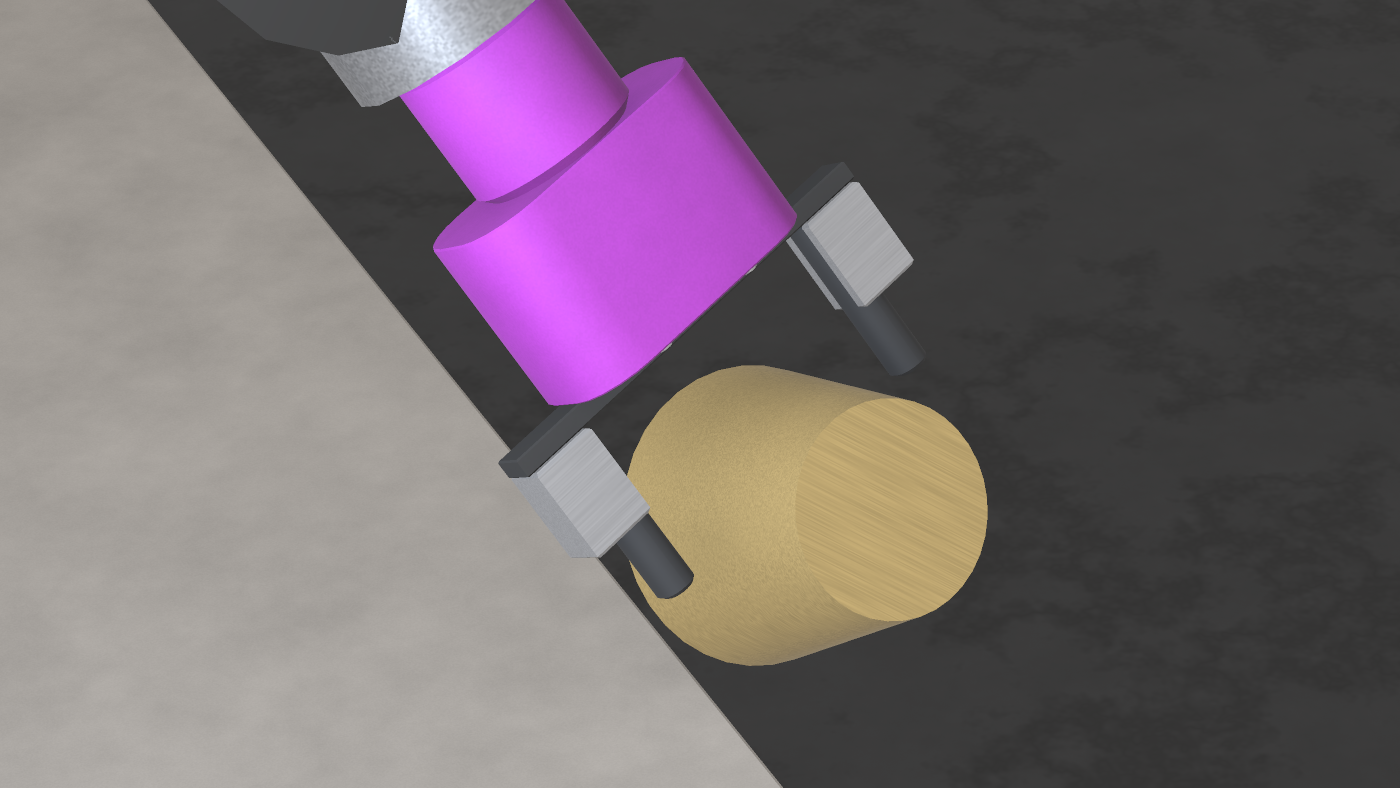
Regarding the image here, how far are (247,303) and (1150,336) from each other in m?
1.463

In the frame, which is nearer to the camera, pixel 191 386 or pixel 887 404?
pixel 887 404

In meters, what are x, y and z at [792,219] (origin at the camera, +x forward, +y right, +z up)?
(1.123, 0.025, 0.048)

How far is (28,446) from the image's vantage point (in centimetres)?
181.4

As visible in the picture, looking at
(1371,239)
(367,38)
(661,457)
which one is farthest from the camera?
(1371,239)

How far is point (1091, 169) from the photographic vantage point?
137.11 inches

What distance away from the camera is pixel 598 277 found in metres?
1.090

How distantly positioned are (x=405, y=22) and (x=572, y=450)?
0.125 meters

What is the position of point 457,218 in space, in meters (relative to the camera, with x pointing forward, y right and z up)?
(1.123, -0.066, 0.048)

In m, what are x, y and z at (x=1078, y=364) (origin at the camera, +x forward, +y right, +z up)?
(3.226, 0.298, 0.023)

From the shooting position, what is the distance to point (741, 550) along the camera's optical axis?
1.120 meters

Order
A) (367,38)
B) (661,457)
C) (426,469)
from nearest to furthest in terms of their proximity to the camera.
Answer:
(367,38) → (661,457) → (426,469)

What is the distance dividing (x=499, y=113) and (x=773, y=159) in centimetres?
244.7

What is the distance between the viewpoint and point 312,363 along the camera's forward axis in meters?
1.860

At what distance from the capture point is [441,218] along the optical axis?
3.470 metres

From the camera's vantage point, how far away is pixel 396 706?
5.379 ft

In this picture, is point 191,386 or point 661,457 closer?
point 661,457

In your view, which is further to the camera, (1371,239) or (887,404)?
(1371,239)

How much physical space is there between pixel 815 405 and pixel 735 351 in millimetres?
2149

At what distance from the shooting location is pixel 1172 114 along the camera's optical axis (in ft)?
11.664

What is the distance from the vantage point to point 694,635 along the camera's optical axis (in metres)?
1.162

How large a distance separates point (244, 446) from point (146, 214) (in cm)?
21.9

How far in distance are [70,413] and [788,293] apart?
1547mm
